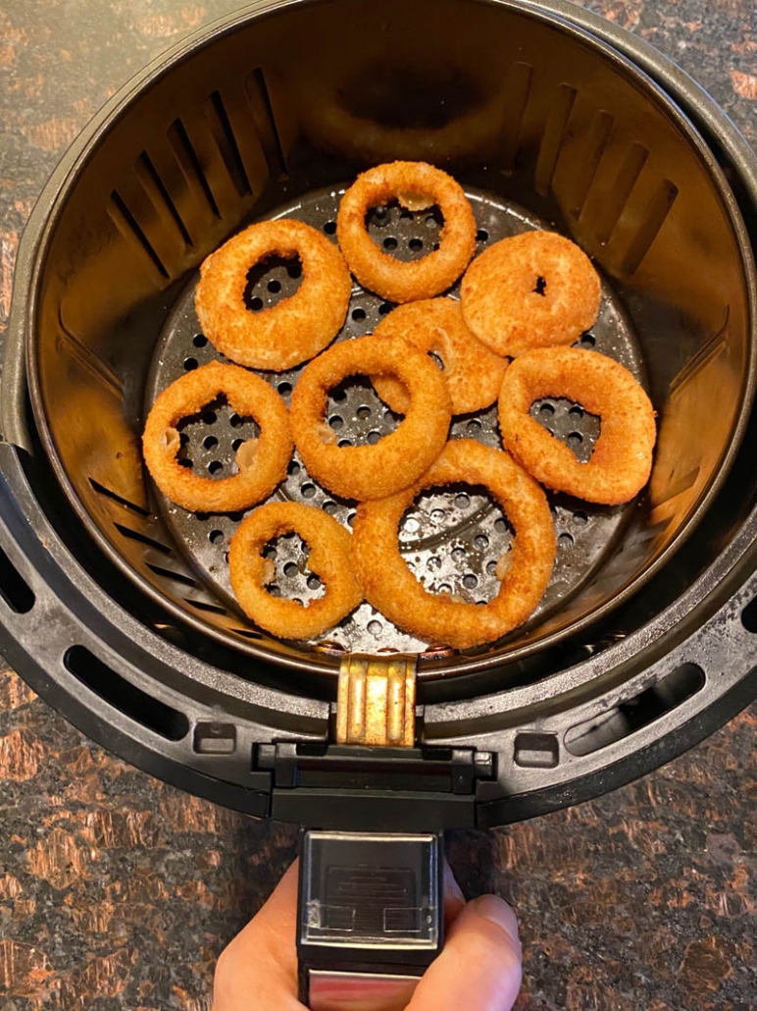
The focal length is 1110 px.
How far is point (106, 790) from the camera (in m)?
0.424
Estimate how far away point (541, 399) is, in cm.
45.6
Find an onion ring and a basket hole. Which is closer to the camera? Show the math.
Onion ring: pixel (437, 607), depth ~ 41.6 cm
Basket hole: pixel (635, 711), depth ~ 35.3 cm
Depths: 35.3 < 41.6
Closer: basket hole
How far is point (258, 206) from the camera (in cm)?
46.7
